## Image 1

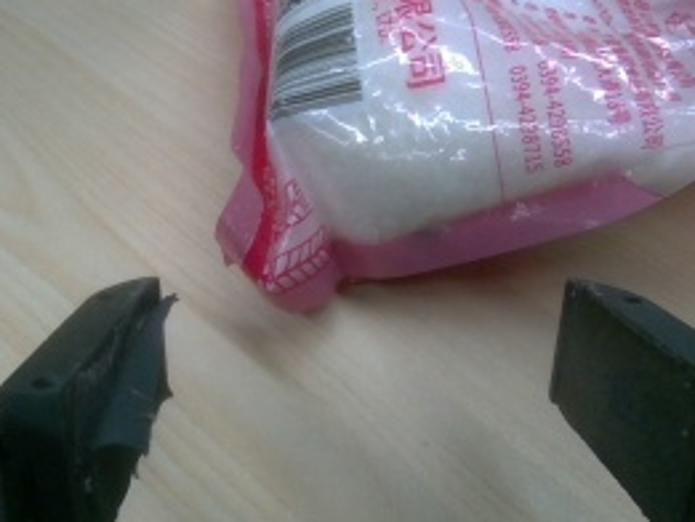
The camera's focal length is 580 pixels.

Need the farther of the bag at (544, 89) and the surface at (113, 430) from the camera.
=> The bag at (544, 89)
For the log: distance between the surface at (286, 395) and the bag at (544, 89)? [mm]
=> Approximately 84 millimeters
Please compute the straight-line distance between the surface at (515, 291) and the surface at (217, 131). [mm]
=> Approximately 98 millimeters
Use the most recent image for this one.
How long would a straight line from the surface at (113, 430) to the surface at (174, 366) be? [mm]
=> Approximately 66 millimeters
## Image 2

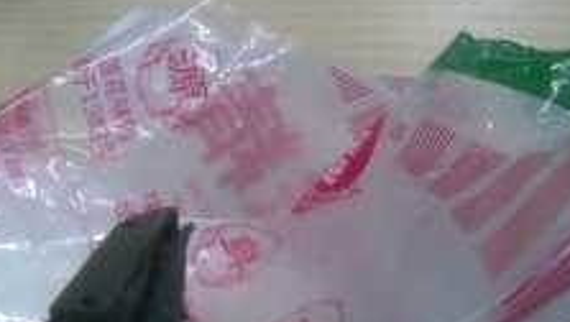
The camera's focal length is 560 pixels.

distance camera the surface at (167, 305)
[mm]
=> Approximately 78 millimeters
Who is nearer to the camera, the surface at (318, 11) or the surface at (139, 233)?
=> The surface at (139, 233)
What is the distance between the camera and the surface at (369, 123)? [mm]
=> Approximately 121 millimeters
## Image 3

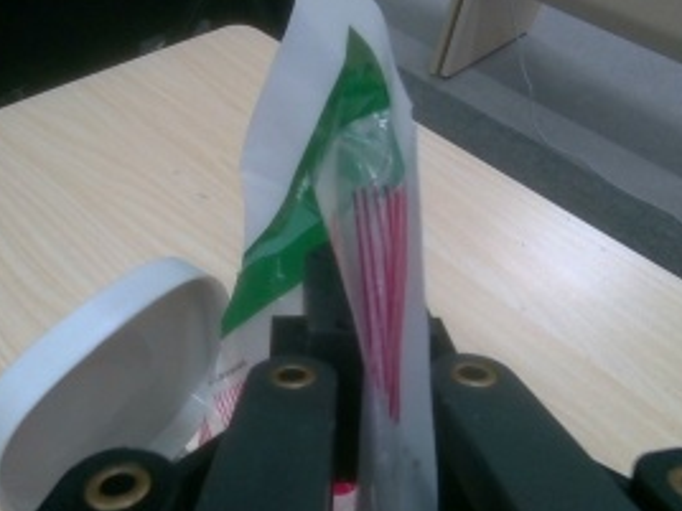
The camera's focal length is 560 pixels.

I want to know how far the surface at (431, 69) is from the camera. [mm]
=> Approximately 1862 millimeters
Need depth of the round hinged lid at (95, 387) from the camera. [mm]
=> Approximately 124 millimeters
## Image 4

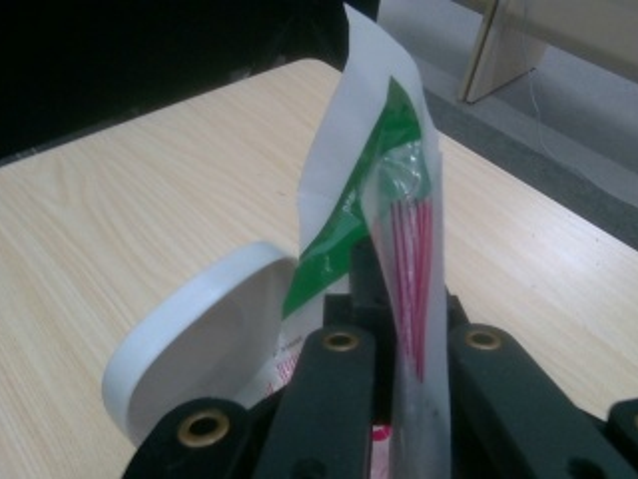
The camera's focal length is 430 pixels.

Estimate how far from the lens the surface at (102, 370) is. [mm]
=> Approximately 290 millimeters
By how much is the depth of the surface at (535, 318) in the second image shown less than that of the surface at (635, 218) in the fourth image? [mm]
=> 1324 millimeters
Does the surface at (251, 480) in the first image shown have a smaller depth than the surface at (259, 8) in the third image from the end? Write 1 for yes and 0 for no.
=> 1
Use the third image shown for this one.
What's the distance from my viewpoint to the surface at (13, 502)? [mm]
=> Approximately 114 millimeters
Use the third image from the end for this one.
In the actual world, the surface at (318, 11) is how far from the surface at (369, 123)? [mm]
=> Approximately 98 millimeters
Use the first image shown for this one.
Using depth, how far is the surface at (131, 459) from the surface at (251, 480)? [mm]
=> Approximately 52 millimeters
